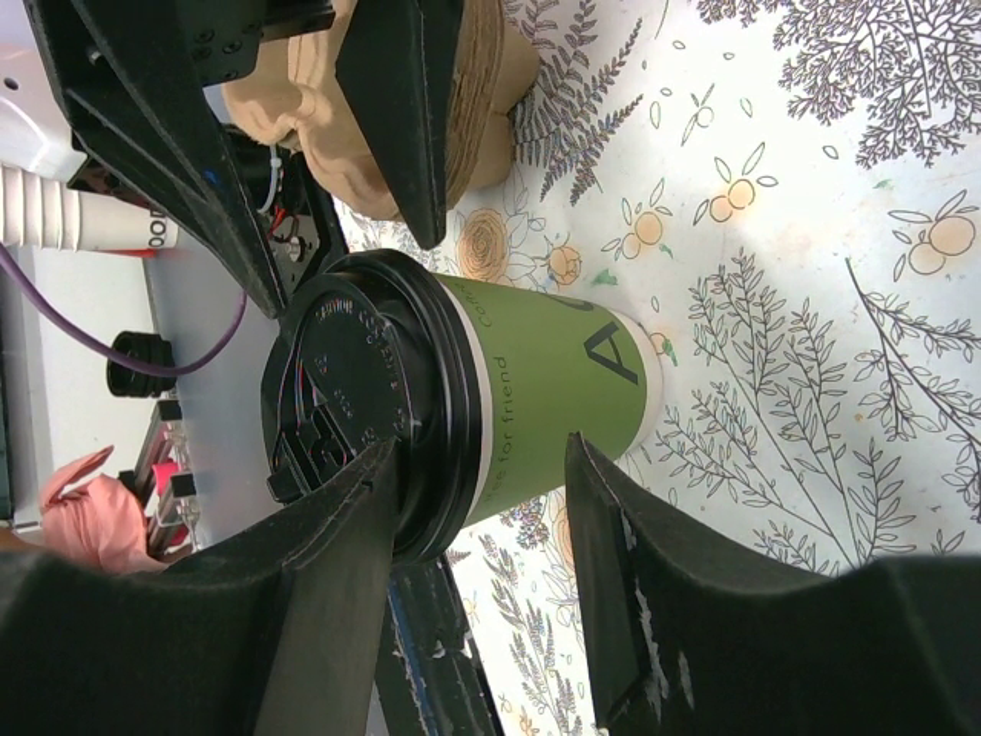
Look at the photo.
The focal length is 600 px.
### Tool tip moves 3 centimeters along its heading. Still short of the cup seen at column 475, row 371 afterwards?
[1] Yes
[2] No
[2] No

